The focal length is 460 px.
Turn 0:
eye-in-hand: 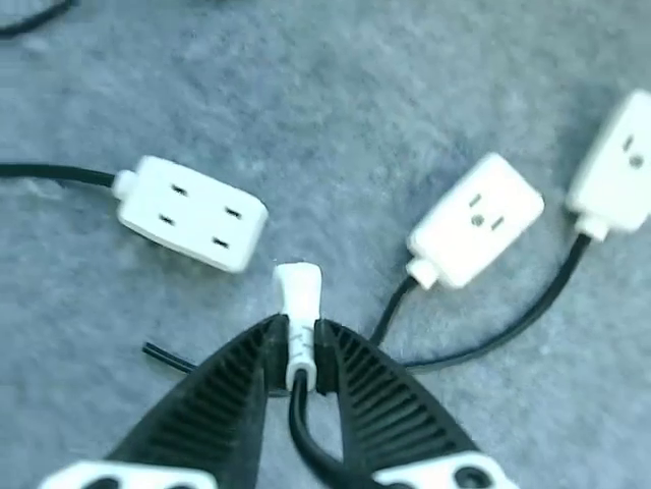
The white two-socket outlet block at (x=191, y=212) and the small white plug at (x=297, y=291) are 59 mm apart.
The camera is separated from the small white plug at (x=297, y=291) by 139 mm.
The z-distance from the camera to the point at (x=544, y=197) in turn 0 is 198 mm.
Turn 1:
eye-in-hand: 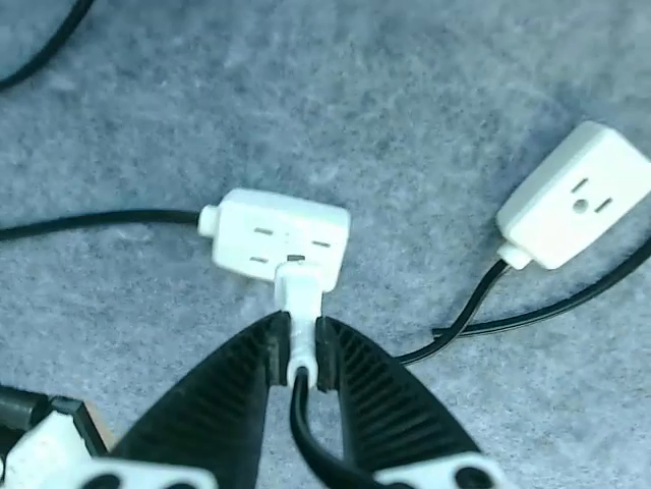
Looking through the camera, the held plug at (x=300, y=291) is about 141 mm away.
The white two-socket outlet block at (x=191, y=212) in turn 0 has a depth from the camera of 172 mm.
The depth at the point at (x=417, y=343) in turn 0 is 189 mm.
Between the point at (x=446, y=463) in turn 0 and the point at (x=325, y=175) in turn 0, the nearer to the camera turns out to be the point at (x=446, y=463) in turn 0.
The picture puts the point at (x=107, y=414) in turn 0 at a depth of 181 mm.
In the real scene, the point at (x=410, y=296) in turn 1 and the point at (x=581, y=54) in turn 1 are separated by 112 mm, point to point.
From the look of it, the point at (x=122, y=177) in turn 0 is 176 mm from the camera.
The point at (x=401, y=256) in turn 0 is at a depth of 192 mm.
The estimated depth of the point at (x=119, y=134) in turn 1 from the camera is 178 mm.
